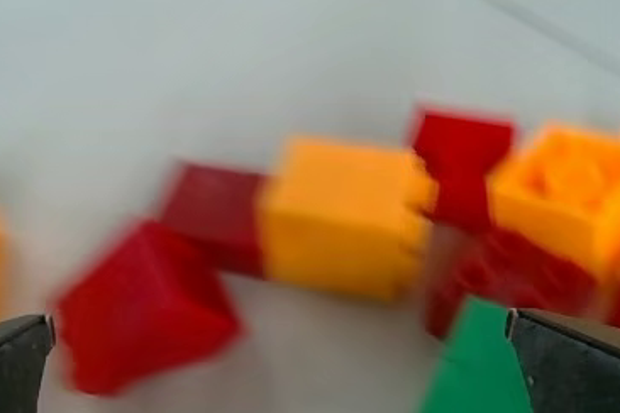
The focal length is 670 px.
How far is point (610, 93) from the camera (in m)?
0.222
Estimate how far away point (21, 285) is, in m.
0.187
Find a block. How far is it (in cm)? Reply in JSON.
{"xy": [148, 310], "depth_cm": 15.4}
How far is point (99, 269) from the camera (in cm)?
16.6
